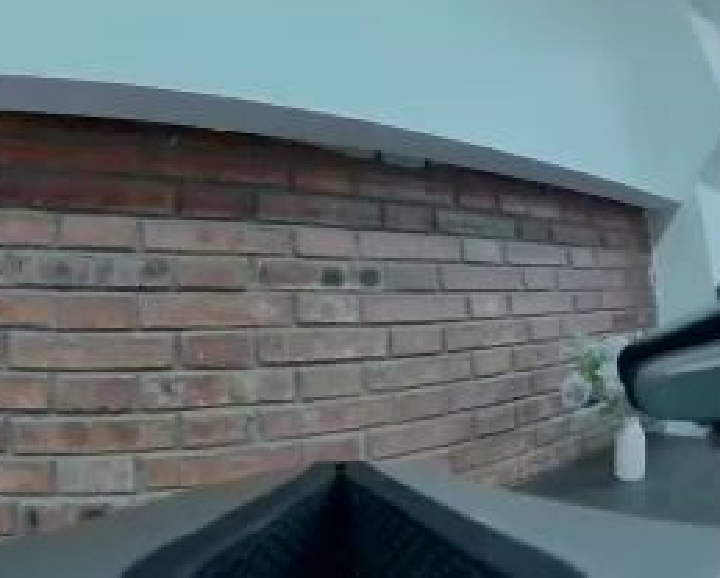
- camera-to-point at (632, 170) distance (mm): 949
- true distance the point at (421, 34) to the point at (485, 134) (mm): 211
- the point at (321, 204) depth from viewpoint (mm): 690
- the point at (521, 123) distance to camera (mm): 753
- real distance the point at (521, 123) to the point at (348, 334) (mm): 517
- the point at (676, 159) distance to camera (mm): 1105
